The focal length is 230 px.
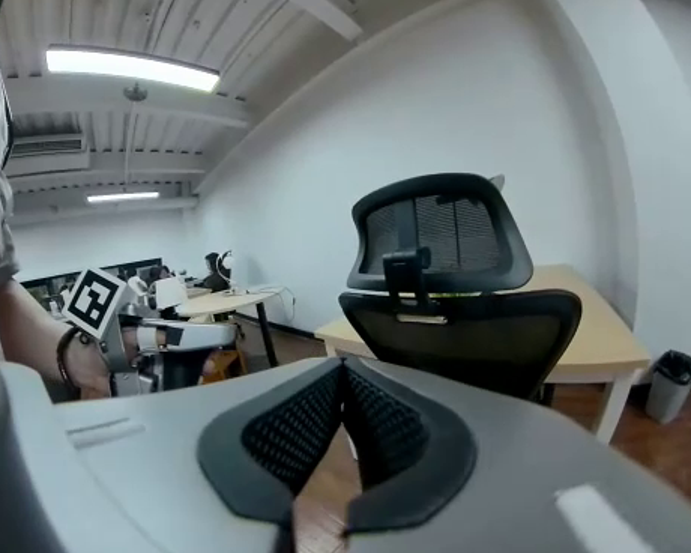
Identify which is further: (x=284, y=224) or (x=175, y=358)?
(x=284, y=224)

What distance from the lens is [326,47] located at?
1.335 m

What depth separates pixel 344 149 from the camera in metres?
1.621

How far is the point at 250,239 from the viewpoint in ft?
8.824

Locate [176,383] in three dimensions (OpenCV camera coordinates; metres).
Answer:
(-0.183, 0.122, 0.207)

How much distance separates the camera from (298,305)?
7.865ft

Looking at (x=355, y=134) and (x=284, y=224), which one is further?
(x=284, y=224)

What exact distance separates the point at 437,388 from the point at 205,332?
0.717ft

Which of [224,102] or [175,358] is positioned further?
[224,102]

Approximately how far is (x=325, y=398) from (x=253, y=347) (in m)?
2.479

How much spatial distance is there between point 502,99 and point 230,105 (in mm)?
2576

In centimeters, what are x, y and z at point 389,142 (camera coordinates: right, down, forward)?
(31.2, -93.1, 139.6)

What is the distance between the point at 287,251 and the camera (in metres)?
2.308

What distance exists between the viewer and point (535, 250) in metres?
1.052

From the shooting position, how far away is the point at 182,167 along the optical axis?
280.9 cm

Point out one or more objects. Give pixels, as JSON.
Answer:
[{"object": "chair", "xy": [457, 277]}]

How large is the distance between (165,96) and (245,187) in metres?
1.349

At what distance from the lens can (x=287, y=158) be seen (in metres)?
2.004
